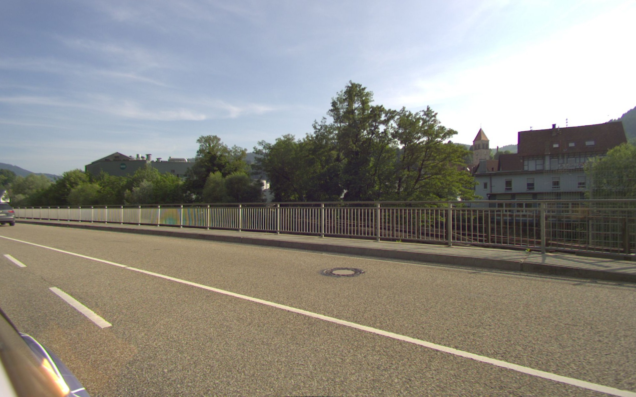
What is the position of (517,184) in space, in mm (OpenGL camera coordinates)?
(33236, 1993, -53835)

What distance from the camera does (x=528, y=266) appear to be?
6.44 meters

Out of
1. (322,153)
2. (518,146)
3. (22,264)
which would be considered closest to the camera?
(22,264)

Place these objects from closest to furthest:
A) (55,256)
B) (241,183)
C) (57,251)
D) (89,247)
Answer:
(55,256) → (57,251) → (89,247) → (241,183)

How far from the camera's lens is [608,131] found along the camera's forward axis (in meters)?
54.2

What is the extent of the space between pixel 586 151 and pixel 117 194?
85966 millimetres

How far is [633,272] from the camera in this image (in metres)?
5.84

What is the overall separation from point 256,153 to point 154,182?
112 feet

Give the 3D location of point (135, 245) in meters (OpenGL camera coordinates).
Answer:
(-6.44, -1.70, -11.96)

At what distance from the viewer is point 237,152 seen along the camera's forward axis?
60.9 m

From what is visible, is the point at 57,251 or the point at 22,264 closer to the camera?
the point at 22,264

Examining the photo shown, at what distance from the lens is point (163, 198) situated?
60453 millimetres

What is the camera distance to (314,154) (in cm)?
4493

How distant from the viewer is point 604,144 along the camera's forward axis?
5277 centimetres

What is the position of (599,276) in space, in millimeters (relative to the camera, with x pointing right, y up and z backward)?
(5032, -1348, -5800)

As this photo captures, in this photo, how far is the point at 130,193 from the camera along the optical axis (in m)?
65.0

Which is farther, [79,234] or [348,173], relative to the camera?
[348,173]

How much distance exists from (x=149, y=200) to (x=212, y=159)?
576 inches

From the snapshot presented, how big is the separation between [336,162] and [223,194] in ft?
59.5

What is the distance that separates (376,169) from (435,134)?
8633 mm

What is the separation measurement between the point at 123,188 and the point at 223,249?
6859cm

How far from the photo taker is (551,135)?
5827 centimetres

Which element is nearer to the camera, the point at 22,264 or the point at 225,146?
the point at 22,264
